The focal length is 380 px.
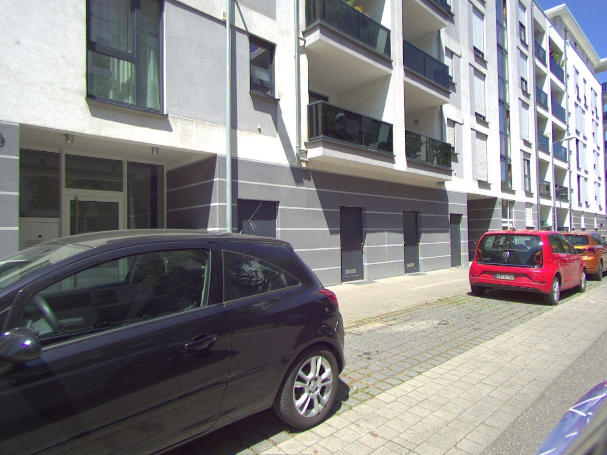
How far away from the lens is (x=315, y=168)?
9.88m

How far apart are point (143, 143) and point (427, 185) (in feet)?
34.0

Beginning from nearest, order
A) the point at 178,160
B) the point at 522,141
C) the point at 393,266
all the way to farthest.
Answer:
the point at 178,160 → the point at 393,266 → the point at 522,141

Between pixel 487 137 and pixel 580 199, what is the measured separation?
17898mm

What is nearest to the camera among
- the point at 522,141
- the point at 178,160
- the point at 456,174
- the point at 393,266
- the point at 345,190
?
the point at 178,160

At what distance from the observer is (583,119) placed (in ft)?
107

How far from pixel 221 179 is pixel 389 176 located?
6373mm

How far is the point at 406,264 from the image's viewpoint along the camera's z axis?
1301cm

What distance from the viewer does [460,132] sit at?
16.2 meters

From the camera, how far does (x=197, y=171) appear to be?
849 centimetres

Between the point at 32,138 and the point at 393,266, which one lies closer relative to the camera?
the point at 32,138

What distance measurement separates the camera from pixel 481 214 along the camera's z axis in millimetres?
19650

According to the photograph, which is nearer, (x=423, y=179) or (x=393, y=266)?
(x=393, y=266)

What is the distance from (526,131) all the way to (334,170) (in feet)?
56.2

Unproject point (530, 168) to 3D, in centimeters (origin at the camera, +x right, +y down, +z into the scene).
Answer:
(1330, -333, 2305)

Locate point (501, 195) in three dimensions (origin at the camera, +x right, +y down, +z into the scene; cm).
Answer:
(960, -151, 1905)

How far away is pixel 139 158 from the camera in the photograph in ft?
30.1

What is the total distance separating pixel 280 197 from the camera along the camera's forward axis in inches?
356

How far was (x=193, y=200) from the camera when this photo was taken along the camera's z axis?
865 centimetres

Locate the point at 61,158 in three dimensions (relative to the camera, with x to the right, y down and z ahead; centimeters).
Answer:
(-530, -145, 790)

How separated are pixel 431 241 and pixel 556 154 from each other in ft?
58.0

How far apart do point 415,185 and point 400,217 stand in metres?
1.58

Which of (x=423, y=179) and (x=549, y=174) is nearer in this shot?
(x=423, y=179)
